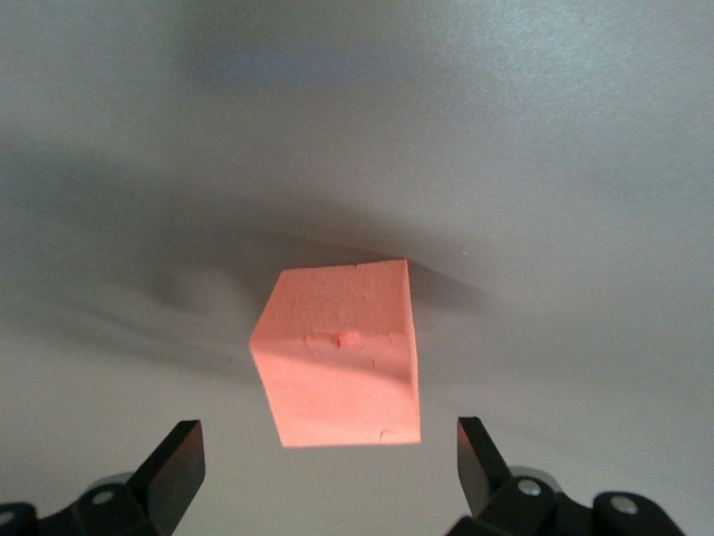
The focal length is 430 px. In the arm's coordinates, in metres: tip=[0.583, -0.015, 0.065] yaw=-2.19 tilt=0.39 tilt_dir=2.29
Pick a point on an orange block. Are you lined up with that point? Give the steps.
Orange block: at (340, 351)
Where the gripper would land: (336, 400)
Gap right in the image ≈ 0.002 m
Gap up in the image ≈ 0.025 m
Image right, in the arm's axes = (cos(yaw), sin(yaw)) = (cos(-2.19), sin(-2.19)) = (-0.580, -0.814)
Image up, in the arm's axes = (-sin(yaw), cos(yaw)) = (0.814, -0.580)
Move = gap right × image right + gap up × image up = 0.002 × (-0.580, -0.814) + 0.025 × (0.814, -0.580) = (0.019, -0.016) m
Goal = tip + move = (0.583, -0.015) + (0.019, -0.016) = (0.602, -0.031) m
Distance to move = √(0.019² + (-0.016)²) = 0.025 m
Lined up (within 0.02 m)? 0.025 ≥ 0.02, so no
